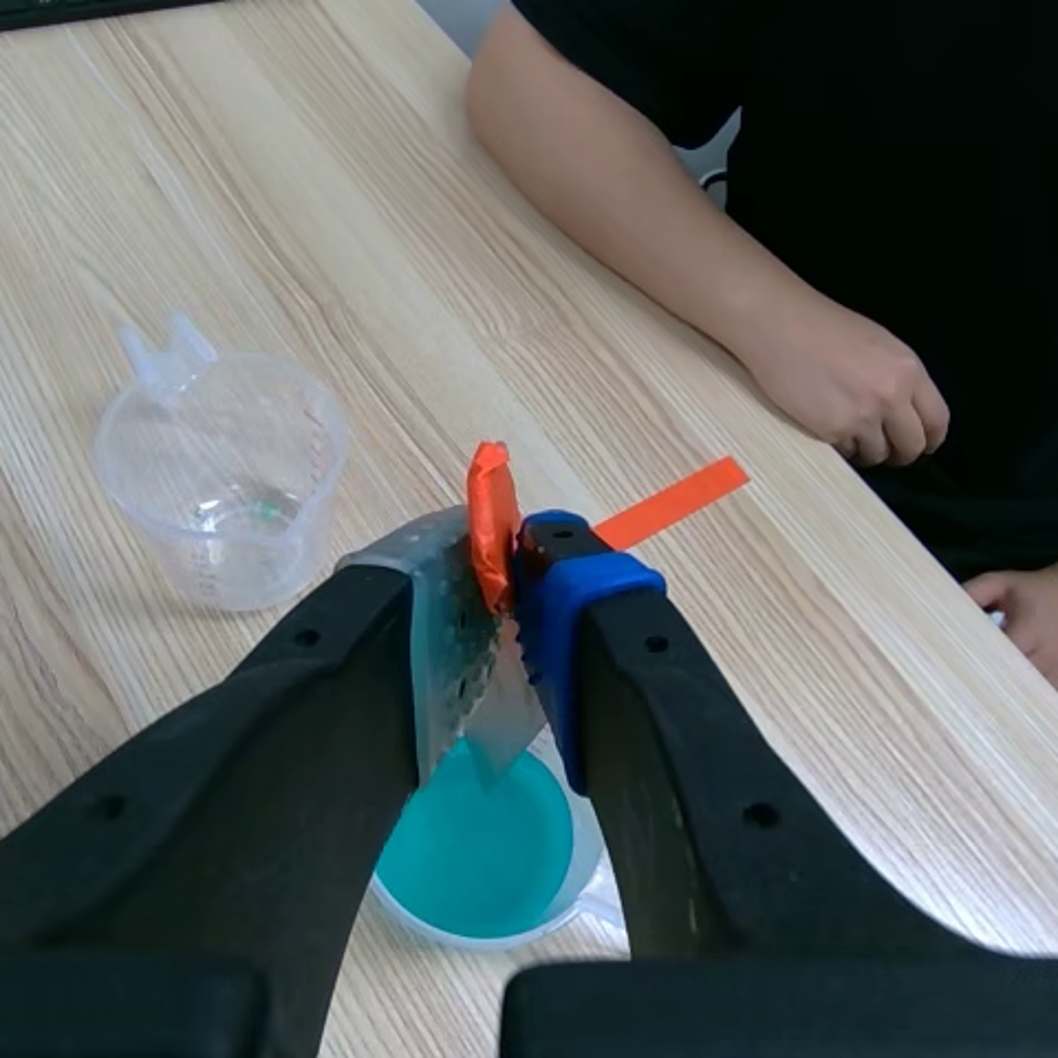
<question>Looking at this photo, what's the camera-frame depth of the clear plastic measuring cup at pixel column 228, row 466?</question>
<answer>From the lens, the clear plastic measuring cup at pixel column 228, row 466 is about 42.9 cm away.</answer>
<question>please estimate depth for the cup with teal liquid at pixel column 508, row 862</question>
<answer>The distance between the camera and the cup with teal liquid at pixel column 508, row 862 comes out to 34.8 cm.</answer>
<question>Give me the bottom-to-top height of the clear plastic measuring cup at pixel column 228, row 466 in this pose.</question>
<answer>The clear plastic measuring cup at pixel column 228, row 466 rises 8.4 cm from the table.</answer>
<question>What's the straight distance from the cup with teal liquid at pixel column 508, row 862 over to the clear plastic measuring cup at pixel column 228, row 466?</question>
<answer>The actual distance between the cup with teal liquid at pixel column 508, row 862 and the clear plastic measuring cup at pixel column 228, row 466 is close to 23.6 cm.</answer>
